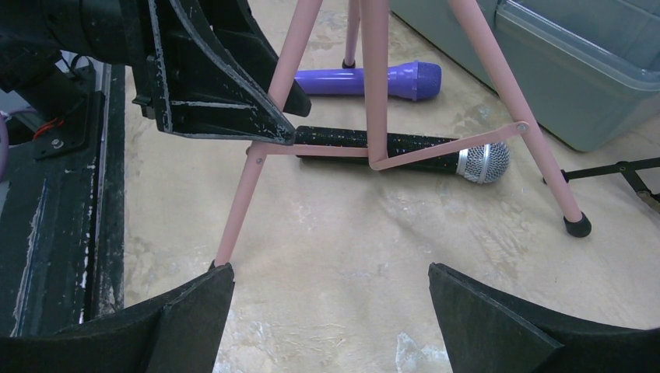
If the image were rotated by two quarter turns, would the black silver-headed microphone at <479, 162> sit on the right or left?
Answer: left
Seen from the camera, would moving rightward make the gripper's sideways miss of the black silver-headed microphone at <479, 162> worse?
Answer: no
